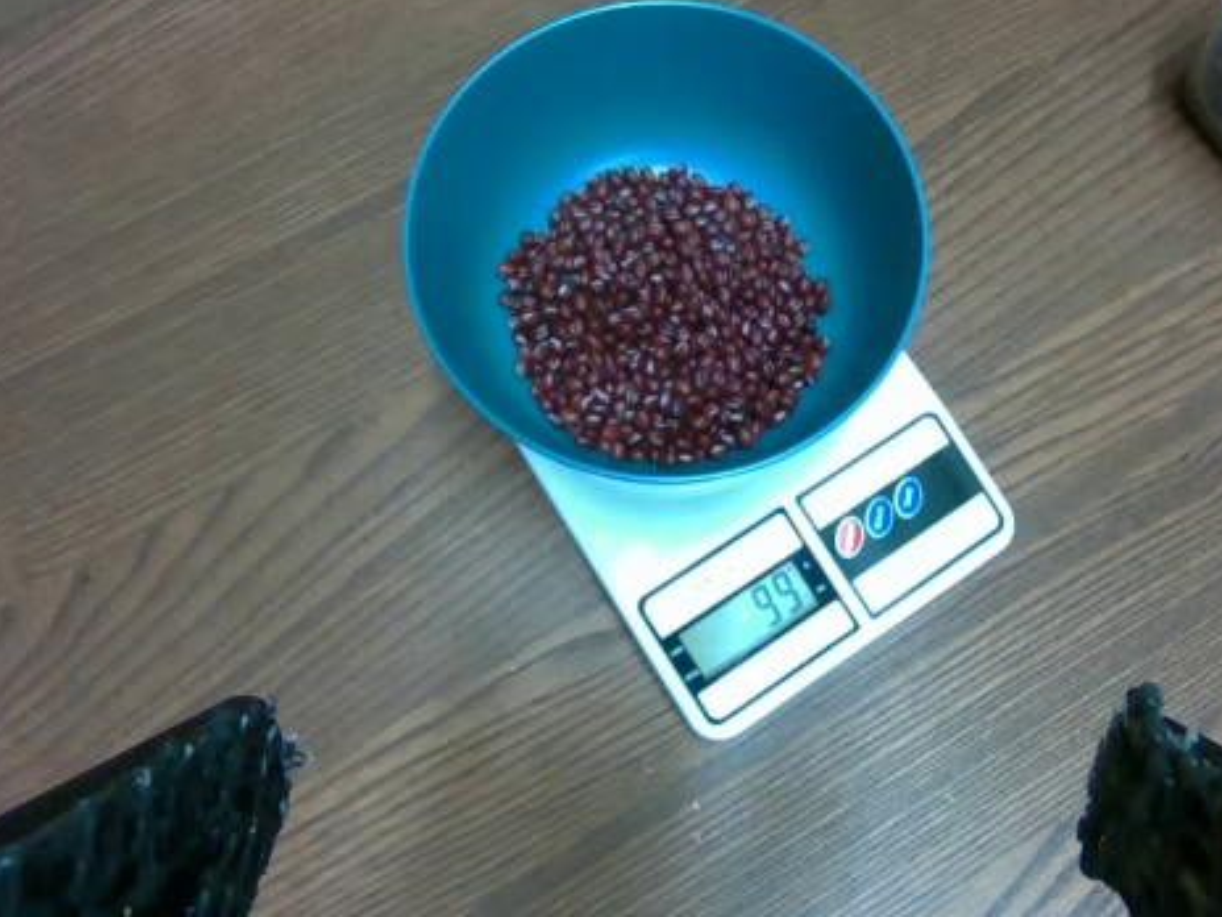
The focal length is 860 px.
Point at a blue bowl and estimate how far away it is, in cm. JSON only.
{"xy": [657, 85], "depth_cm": 31.9}
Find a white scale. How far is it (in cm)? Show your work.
Location: (767, 565)
Edges: (615, 602), (938, 403)
Apparent span = sqrt((938 - 615)^2 + (602 - 403)^2) = 379 px
Actual span ≈ 15.1 cm
Depth = focal length * actual span / apparent span = 860 * 15.1 / 379 = 34.3 cm
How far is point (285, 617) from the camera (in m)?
0.335
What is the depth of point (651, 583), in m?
0.324
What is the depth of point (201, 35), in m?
0.401
